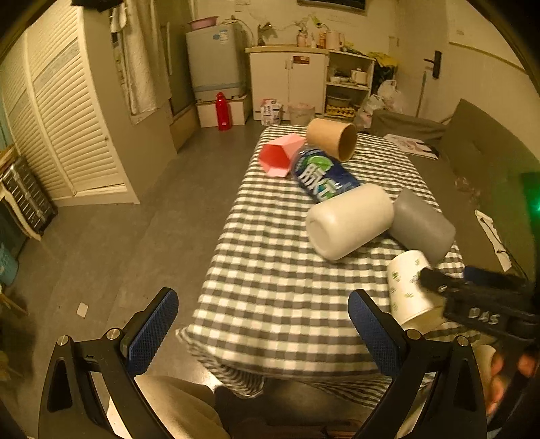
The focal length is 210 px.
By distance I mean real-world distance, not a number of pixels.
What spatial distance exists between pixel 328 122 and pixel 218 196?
855 mm

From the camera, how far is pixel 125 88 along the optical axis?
2.549 ft

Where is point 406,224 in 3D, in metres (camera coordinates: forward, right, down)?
(0.221, 0.186, -0.009)

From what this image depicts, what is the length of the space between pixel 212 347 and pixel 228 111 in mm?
2000

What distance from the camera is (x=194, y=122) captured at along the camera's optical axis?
177.8cm

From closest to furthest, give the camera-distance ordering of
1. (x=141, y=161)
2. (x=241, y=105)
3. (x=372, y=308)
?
(x=372, y=308) → (x=141, y=161) → (x=241, y=105)

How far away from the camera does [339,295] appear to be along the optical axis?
0.703 feet

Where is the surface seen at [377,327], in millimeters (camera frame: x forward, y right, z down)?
(73, 50, 41)

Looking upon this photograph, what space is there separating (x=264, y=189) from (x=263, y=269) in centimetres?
15.2

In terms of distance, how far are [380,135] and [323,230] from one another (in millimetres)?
1144

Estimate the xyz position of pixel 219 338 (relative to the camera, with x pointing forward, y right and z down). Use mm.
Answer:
(190, -44, 110)

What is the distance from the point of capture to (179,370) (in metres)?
0.571

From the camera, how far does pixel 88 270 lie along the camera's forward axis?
2.698 ft

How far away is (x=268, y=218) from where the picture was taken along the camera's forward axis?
0.299m

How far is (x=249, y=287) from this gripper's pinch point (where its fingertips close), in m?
0.103

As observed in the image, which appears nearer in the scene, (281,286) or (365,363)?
(365,363)

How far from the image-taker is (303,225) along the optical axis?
0.288m

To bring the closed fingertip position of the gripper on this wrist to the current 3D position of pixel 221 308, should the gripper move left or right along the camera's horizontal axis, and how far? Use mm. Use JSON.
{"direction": "left", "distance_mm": 44}

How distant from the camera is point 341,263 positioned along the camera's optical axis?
24.4cm

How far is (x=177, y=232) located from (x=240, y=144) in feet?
3.117

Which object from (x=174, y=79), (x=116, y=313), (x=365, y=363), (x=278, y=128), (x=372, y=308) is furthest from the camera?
(x=174, y=79)

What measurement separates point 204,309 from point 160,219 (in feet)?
3.202

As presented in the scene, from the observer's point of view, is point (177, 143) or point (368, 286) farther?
point (177, 143)

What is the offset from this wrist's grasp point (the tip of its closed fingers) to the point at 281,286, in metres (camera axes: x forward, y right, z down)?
(0.097, 0.022, 0.027)

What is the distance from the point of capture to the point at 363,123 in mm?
1626

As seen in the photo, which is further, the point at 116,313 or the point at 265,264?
the point at 116,313

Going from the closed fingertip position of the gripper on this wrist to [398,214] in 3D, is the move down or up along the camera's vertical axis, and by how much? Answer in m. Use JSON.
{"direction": "up", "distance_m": 0.057}
